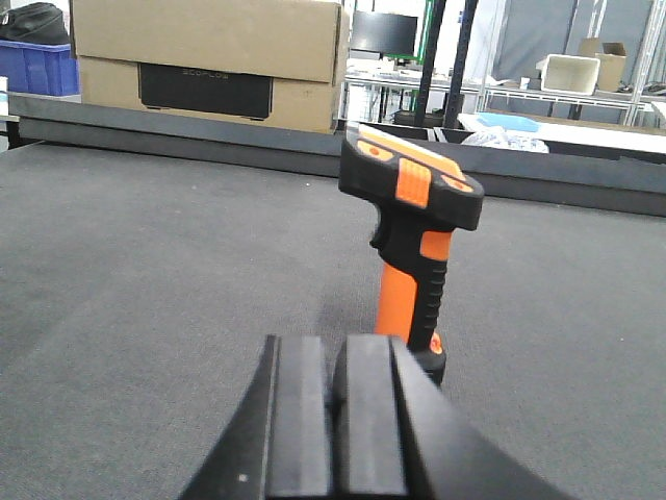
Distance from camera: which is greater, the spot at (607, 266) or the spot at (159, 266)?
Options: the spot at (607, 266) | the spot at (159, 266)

the spot at (607, 266)

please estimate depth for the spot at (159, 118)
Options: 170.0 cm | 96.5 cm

96.5 cm

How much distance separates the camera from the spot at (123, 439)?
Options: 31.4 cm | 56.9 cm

31.4 cm

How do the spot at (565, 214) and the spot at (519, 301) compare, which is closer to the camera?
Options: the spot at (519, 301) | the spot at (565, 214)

the spot at (519, 301)

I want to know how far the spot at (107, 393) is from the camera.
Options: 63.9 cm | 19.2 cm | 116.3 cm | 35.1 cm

35.1 cm

